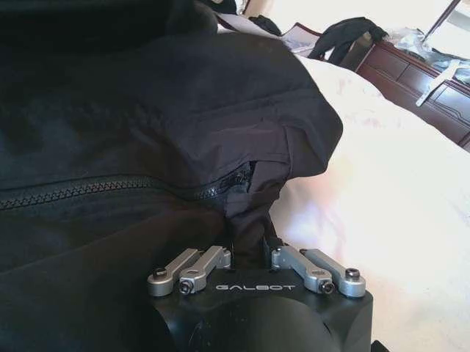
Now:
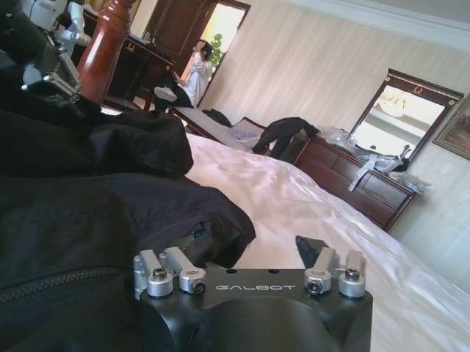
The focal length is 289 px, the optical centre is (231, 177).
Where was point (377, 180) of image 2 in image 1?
[454, 92]
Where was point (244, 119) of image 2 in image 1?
[297, 26]
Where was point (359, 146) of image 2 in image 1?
[437, 50]
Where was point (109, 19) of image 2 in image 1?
out of view
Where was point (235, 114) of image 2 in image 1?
[285, 21]
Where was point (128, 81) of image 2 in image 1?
out of view
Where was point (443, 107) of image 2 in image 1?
out of view
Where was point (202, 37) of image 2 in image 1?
out of view
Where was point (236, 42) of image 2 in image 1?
out of view
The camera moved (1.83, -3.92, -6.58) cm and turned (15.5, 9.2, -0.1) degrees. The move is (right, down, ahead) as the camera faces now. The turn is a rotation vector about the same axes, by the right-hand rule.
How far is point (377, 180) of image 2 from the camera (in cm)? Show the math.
Same point in image 1: (454, 92)
Lens distortion: small
Without the rotation = (454, 92) rotated by (-15.5, -9.2, 0.1) degrees = (381, 177)
Shift in x = 381 − 377 = 4 px, too small to triangulate
Estimated depth ≈ 273.1 cm
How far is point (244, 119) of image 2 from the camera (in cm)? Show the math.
Same point in image 1: (297, 26)
Lens distortion: small
Without the rotation = (297, 26) rotated by (-15.5, -9.2, 0.1) degrees = (246, 117)
Shift in x = 246 − 244 = 2 px, too small to triangulate
Estimated depth ≈ 412.1 cm
